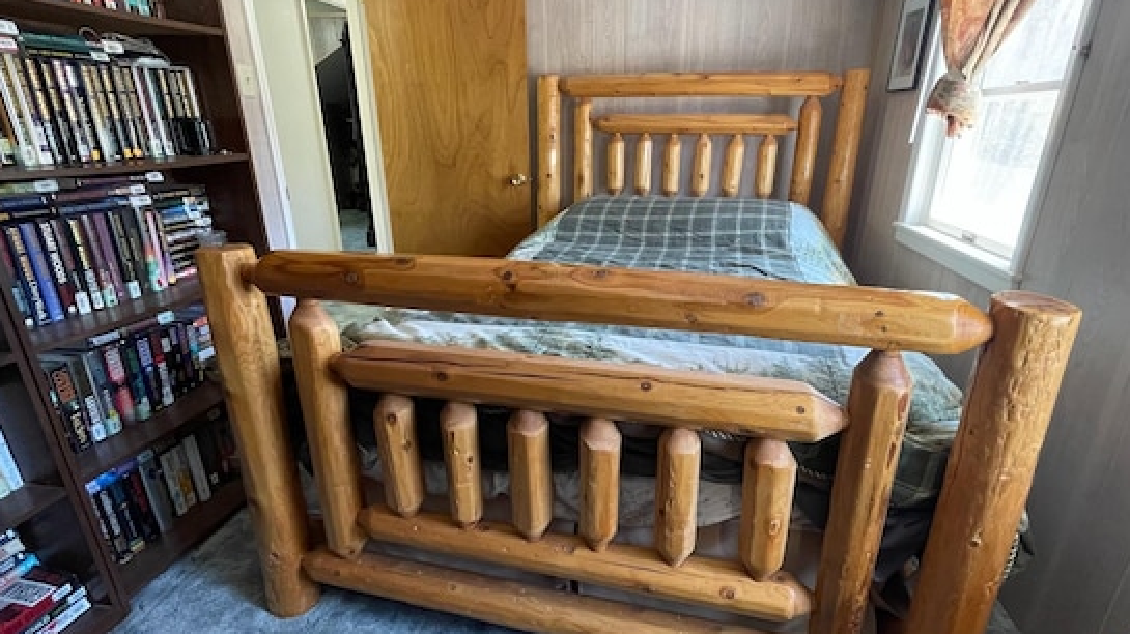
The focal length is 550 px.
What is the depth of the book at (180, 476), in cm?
161.5
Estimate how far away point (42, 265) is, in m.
1.274
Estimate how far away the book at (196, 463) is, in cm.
167.6
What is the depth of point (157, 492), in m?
1.553
